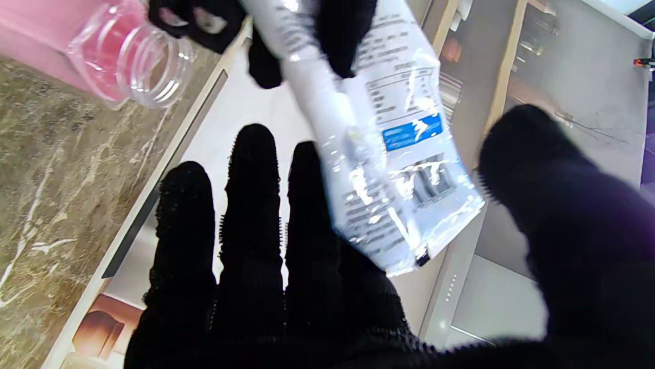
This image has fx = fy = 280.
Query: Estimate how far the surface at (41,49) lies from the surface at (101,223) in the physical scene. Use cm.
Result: I'd say 34.5 cm.
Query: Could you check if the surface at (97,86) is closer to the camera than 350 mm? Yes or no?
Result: Yes.
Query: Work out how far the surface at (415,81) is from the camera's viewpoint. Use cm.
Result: The camera is 14.4 cm from the surface at (415,81).
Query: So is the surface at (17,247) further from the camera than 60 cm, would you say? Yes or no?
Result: No.
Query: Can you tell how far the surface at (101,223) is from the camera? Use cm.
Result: I'd say 40.6 cm.
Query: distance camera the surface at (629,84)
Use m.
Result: It's roughly 0.781 m from the lens.
